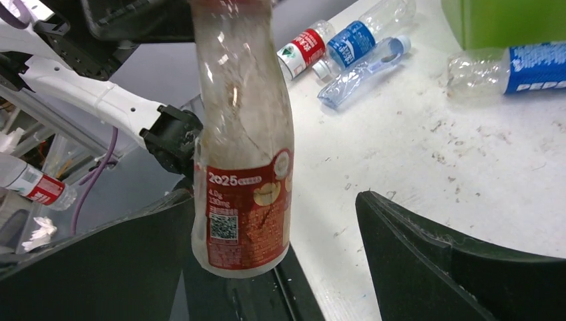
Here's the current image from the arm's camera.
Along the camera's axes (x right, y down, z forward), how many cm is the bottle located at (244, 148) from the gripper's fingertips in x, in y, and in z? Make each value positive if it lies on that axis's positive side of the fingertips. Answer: (-1.1, -2.3, -3.6)
